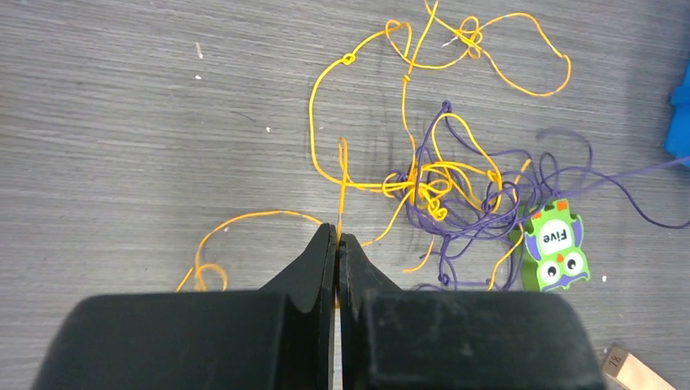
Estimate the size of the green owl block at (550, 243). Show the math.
Physical span ≈ 6.3 cm
Opposite edges: (545, 205), (557, 286)
Apparent span = √((557 − 545)² + (286 − 205)²) = 82 px
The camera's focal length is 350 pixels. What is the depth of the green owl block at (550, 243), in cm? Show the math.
Distance = focal length × physical span / apparent span = 350 × 6.3 / 82 = 26.9 cm
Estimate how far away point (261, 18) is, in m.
0.24
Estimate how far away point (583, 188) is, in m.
0.30
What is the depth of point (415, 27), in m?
0.26
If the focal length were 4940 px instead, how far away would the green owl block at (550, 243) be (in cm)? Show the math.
Distance = focal length × physical span / apparent span = 4940 × 6.3 / 82 = 379.5 cm
